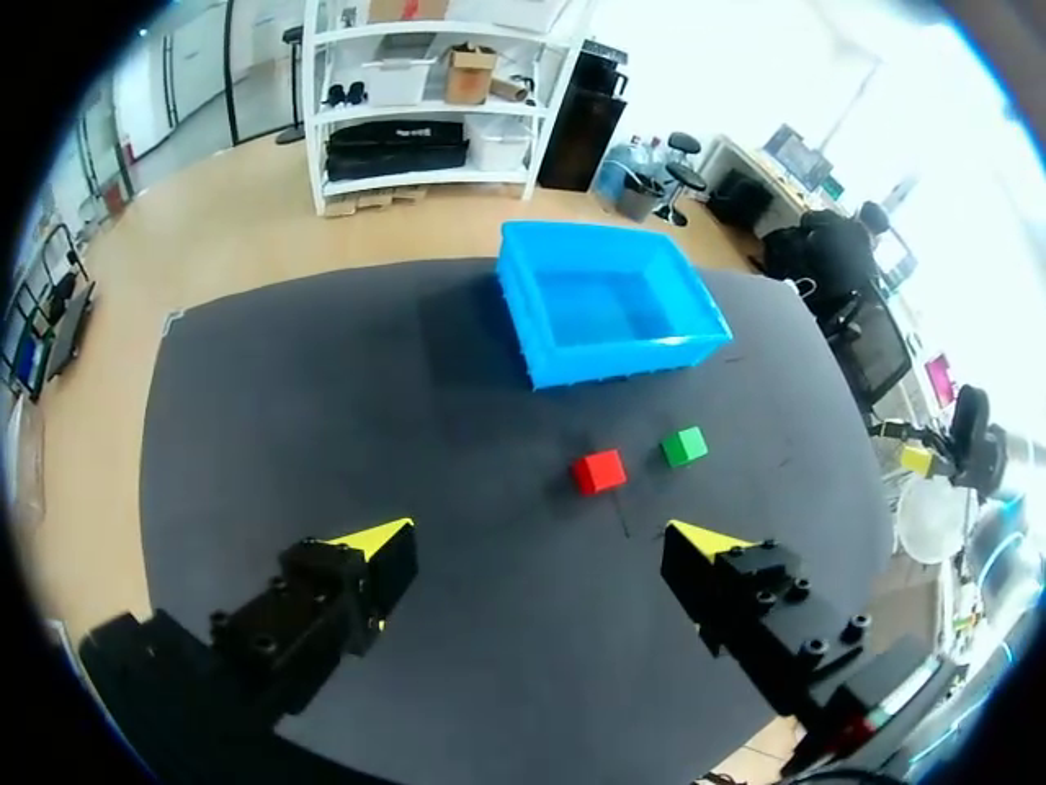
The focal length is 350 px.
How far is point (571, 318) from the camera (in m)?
0.370
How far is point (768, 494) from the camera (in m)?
0.344
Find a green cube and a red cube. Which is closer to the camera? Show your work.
Green cube: pixel (685, 444), depth ≈ 30.6 cm
Red cube: pixel (597, 473), depth ≈ 27.1 cm
Compare the depths: 27.1 < 30.6
Closer: red cube
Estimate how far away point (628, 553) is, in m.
0.274
